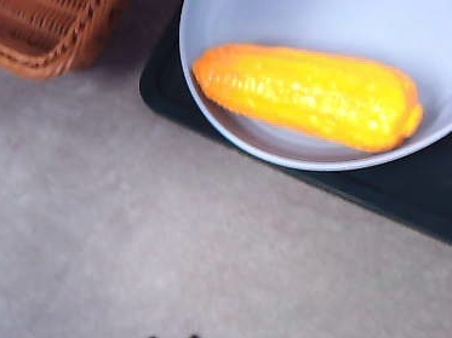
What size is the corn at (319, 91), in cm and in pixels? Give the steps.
Physical size ≈ 13.3 cm
Opposite edges: (201, 56), (419, 121)
Size in the image = sqrt((419 - 201)^2 + (121 - 56)^2) = 227 px
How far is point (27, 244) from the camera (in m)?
0.40
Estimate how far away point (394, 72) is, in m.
0.29
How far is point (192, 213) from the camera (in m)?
0.36
